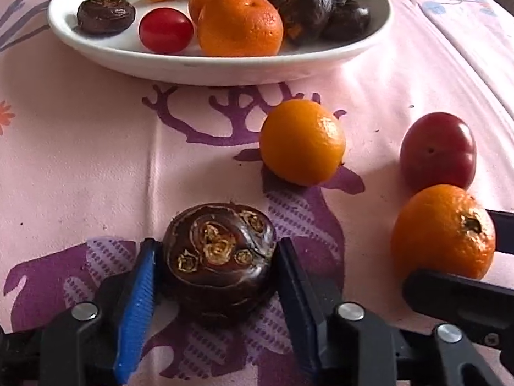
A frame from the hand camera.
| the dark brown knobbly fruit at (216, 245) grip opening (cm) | 3.4 |
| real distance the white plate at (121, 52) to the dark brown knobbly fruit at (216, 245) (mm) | 102 |
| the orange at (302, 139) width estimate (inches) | 1.4 |
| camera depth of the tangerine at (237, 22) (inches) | 6.2 |
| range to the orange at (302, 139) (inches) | 5.0 |
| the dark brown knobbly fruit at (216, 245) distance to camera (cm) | 10.2 |
